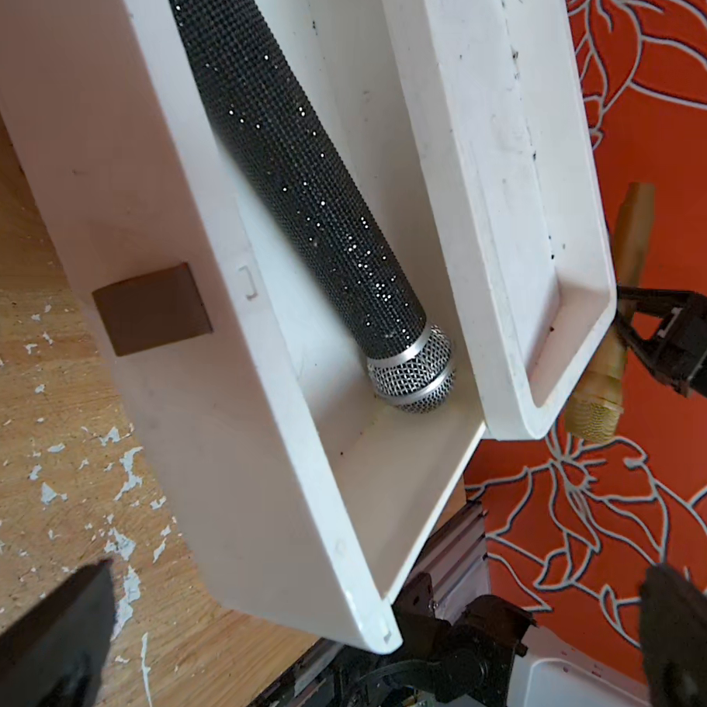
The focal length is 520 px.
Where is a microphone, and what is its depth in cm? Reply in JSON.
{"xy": [265, 122], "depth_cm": 21.2}
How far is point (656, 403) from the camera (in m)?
0.718
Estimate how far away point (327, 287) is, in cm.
25.3
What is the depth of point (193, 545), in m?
0.202
